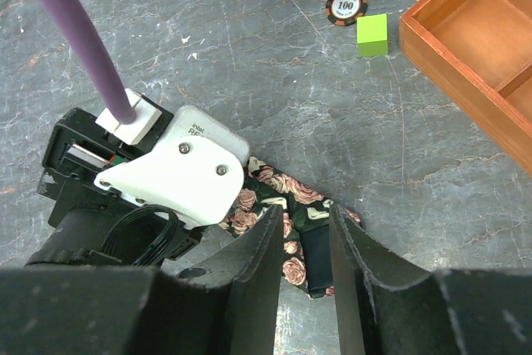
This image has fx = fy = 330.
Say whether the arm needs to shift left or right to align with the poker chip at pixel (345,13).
Going by the photo, right.
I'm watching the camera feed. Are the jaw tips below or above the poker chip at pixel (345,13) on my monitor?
The jaw tips appear below the poker chip at pixel (345,13) in the picture.
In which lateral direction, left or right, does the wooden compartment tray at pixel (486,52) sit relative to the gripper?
Going by the photo, right.
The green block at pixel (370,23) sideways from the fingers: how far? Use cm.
Around 5.3 centimetres to the right.
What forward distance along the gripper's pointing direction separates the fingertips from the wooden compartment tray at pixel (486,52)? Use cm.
About 16.3 centimetres.
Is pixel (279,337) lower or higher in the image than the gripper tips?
In the image, pixel (279,337) appears lower than the gripper tips.
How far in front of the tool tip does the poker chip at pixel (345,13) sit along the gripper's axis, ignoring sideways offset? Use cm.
Around 22.9 centimetres forward.
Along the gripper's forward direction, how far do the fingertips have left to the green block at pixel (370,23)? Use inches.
Roughly 7.5 inches.
